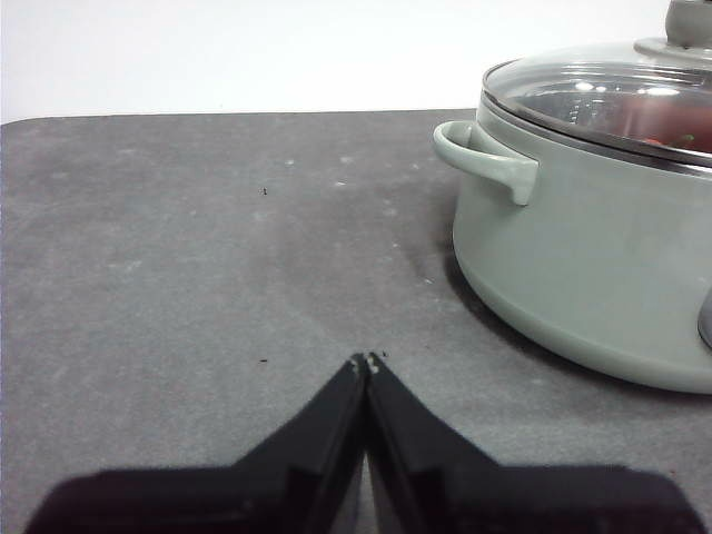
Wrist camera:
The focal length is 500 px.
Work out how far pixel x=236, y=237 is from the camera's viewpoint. 42.2 cm
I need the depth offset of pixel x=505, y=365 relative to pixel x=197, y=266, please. -7.9 cm
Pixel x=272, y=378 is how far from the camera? 28.8 cm
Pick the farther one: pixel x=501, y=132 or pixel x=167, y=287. pixel x=167, y=287
